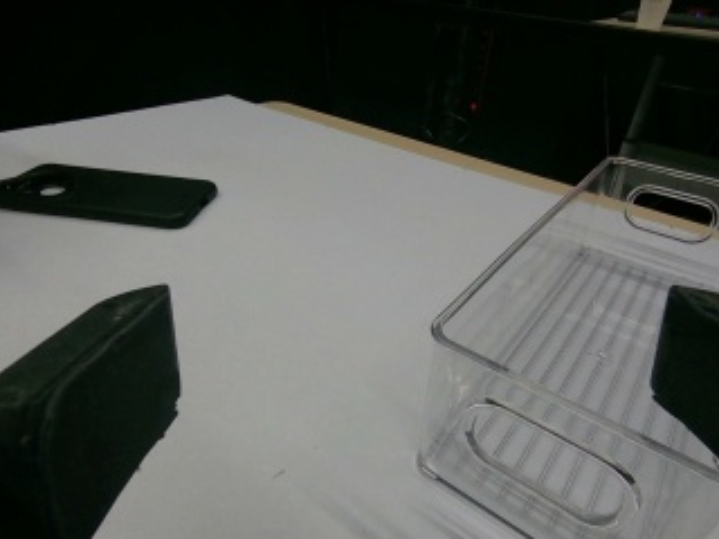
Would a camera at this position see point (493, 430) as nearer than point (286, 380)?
Yes

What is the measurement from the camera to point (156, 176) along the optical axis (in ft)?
1.40

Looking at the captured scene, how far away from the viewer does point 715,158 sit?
1.44m

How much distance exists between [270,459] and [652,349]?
216 millimetres

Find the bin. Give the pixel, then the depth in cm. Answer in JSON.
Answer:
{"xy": [524, 279], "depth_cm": 24.7}

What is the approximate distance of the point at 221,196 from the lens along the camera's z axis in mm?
420

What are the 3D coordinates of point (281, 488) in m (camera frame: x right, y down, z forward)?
(-0.031, 0.088, 0.195)

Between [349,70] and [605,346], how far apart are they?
5.256 feet

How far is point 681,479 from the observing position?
5.06 inches

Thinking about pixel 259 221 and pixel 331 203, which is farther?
pixel 331 203

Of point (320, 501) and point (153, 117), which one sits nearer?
point (320, 501)

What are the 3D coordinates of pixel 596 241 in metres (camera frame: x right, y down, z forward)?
(0.181, -0.021, 0.368)

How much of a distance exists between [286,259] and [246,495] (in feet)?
0.58

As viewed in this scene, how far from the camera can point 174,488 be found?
0.632 feet

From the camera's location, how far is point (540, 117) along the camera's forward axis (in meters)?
1.72

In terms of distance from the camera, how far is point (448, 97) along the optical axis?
200.9 cm

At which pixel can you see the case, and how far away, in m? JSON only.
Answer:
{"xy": [102, 194], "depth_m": 0.391}

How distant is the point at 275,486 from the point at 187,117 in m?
0.52

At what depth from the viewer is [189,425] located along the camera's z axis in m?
0.22
